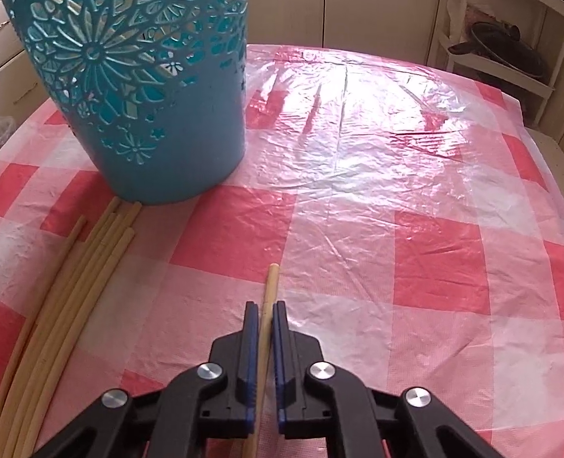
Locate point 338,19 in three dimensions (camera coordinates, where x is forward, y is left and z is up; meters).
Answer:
(0.828, -0.197, 0.699)

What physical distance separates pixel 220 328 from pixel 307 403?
64 mm

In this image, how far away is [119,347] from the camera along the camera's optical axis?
11.8cm

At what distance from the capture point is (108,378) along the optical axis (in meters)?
0.108

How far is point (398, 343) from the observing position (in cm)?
12.0

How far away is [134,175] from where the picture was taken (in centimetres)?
14.7

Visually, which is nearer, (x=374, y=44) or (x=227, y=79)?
(x=227, y=79)

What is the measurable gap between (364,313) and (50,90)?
0.180m

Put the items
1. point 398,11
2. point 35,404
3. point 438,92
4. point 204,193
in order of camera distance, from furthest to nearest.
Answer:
1. point 398,11
2. point 438,92
3. point 204,193
4. point 35,404

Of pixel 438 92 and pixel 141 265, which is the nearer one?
pixel 141 265

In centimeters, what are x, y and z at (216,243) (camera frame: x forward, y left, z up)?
(15.2, 3.3, -0.7)

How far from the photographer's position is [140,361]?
115mm

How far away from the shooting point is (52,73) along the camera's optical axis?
90mm

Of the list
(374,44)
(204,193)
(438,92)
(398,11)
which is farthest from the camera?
(374,44)

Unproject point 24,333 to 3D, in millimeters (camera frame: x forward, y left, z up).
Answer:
(113, 139, -56)

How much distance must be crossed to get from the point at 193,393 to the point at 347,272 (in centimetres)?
9.4

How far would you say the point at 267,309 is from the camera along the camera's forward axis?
0.129 metres

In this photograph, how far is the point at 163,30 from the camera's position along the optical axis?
3.57 inches

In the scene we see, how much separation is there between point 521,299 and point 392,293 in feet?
0.263

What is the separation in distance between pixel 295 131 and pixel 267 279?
114 millimetres

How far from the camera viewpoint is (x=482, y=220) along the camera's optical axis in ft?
0.518

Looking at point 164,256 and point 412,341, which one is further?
point 164,256

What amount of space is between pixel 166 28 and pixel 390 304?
0.150 m
